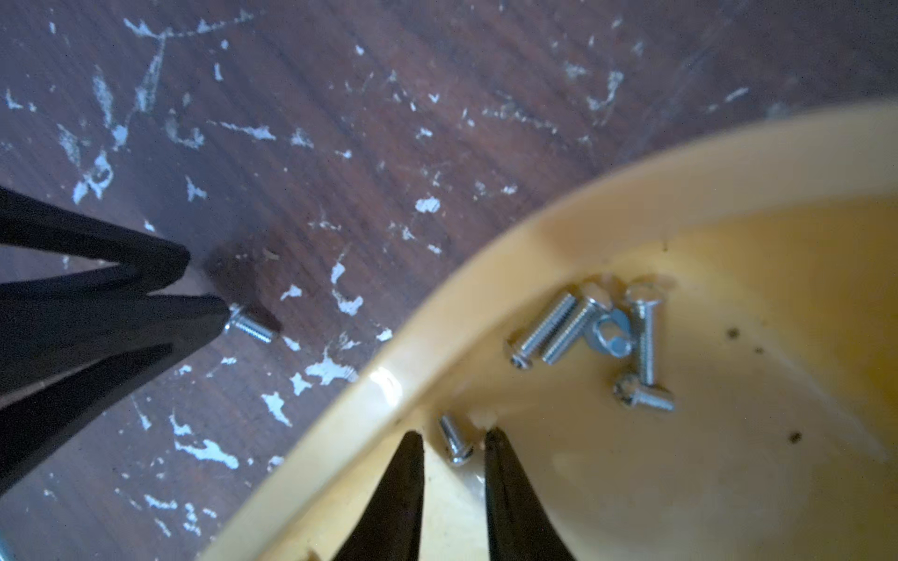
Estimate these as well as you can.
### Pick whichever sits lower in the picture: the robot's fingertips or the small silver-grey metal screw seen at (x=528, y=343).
The robot's fingertips.

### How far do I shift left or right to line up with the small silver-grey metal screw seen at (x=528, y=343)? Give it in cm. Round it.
Right 2 cm.

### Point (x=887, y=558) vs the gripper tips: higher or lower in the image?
Lower.

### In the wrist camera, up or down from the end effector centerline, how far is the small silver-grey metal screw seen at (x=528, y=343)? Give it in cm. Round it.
Up 3 cm.

